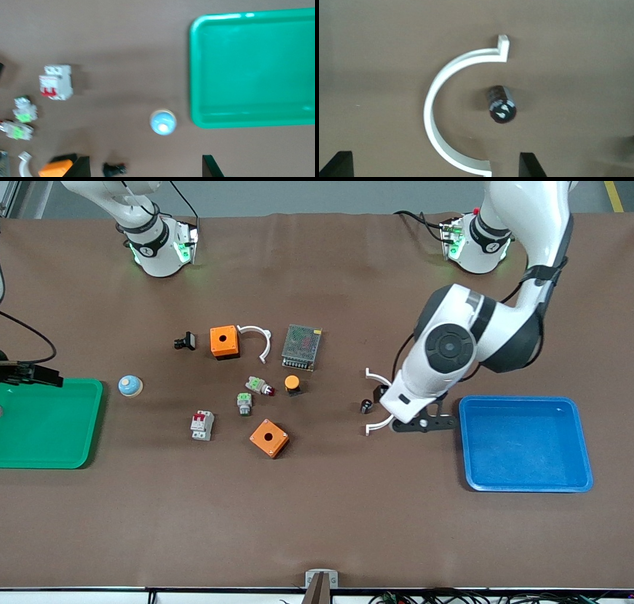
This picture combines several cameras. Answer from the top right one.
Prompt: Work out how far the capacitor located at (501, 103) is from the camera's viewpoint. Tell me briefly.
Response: Approximately 0.309 m.

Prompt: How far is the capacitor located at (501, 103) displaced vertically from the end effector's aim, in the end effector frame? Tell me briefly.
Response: I'd say 0.004 m up.

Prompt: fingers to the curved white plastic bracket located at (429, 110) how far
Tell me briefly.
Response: approx 0.175 m

